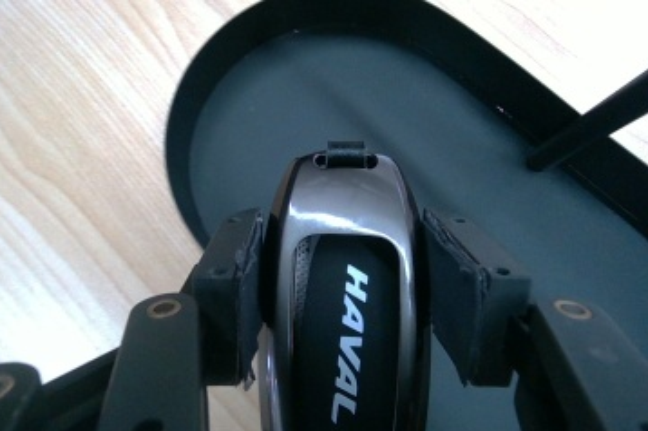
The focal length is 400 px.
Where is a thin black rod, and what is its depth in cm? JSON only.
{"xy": [612, 104], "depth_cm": 13.5}
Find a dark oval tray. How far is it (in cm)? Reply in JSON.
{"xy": [225, 109], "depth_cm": 20.6}
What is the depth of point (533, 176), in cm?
19.0
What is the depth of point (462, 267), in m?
0.074
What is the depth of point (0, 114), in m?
0.214
